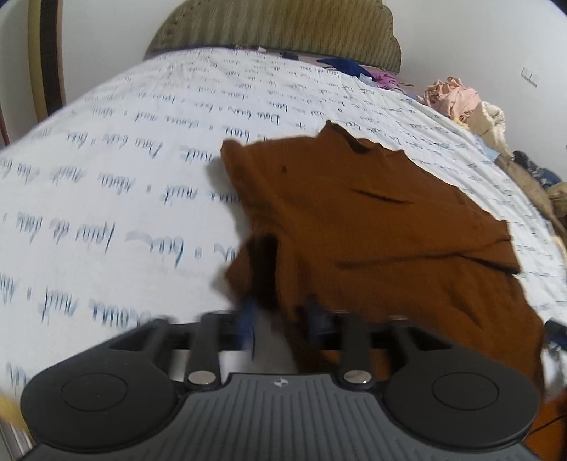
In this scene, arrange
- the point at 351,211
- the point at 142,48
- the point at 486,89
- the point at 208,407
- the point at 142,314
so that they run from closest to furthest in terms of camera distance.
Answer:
the point at 208,407
the point at 142,314
the point at 351,211
the point at 142,48
the point at 486,89

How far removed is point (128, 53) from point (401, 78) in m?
2.316

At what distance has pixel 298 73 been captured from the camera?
0.619m

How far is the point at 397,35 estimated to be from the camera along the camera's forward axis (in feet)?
5.458

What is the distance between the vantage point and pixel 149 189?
22.4 centimetres

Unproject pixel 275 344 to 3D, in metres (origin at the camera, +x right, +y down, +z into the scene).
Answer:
(-0.003, 0.067, 0.155)

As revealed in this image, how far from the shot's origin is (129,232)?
18.8 cm

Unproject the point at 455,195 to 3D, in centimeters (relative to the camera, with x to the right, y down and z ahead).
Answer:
(29.9, -6.9, 37.8)

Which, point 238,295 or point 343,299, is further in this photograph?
point 343,299

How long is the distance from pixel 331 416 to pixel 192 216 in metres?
0.198

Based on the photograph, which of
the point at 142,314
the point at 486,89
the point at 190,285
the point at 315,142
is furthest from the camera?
the point at 486,89

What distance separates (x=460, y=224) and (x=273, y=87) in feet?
1.426

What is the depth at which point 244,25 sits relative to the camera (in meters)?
0.998

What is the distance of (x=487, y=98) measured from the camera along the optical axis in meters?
1.499

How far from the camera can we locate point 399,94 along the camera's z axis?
0.758 meters

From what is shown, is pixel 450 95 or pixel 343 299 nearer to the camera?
pixel 343 299

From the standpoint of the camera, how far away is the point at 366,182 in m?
0.316

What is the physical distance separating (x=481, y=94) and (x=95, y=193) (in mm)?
2585

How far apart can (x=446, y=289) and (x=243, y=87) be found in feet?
1.551

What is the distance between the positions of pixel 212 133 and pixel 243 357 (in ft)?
0.886

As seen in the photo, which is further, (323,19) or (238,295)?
(323,19)

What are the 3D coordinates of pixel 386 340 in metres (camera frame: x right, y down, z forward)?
(0.036, 0.036, 0.081)

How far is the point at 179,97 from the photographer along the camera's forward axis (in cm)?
35.4
